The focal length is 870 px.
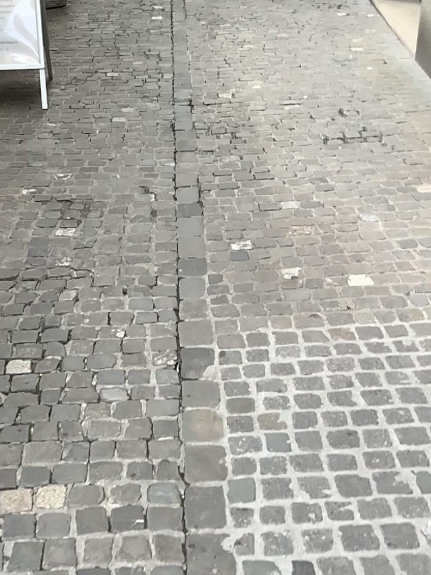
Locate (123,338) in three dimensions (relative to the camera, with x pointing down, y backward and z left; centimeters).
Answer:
(18, -314, 34)

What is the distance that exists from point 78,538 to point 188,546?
0.29 m

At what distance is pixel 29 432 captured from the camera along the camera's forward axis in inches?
104

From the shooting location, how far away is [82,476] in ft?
8.04

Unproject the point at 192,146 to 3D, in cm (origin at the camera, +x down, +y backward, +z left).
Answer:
(-80, -499, 13)

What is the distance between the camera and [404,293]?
341 centimetres

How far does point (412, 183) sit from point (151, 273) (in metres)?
1.66

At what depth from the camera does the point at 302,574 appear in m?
2.12

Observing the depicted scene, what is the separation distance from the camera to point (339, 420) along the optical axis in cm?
269

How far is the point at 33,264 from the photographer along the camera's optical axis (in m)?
3.67

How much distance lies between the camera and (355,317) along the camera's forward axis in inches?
128

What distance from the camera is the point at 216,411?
2731mm

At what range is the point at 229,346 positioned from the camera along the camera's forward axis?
10.1 feet

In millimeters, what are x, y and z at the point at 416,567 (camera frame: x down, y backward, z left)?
(689, -2134, -497)
